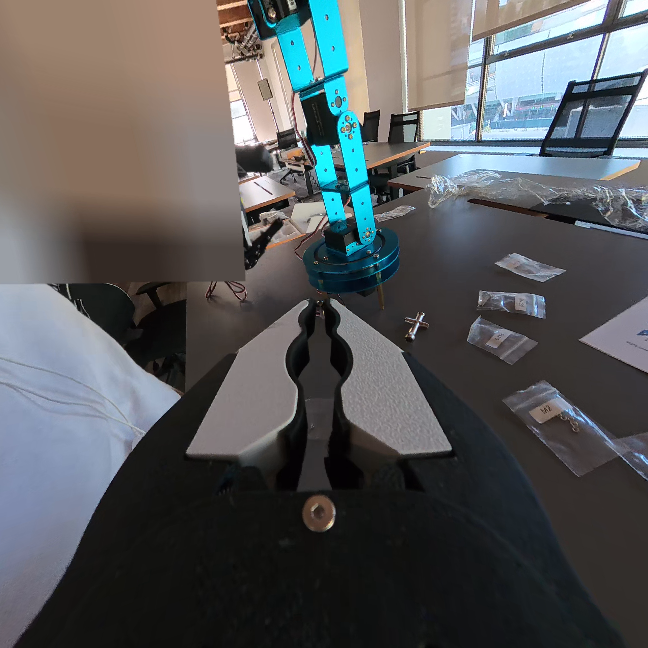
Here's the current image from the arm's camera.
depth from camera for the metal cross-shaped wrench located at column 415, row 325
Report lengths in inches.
11.9
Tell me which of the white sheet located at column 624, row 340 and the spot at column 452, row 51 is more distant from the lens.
spot at column 452, row 51
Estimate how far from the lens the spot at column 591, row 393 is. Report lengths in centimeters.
21.2
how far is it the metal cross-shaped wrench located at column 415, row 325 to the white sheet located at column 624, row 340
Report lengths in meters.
0.174
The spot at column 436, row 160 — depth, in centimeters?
406.2
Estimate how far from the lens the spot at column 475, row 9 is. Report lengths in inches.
119.0
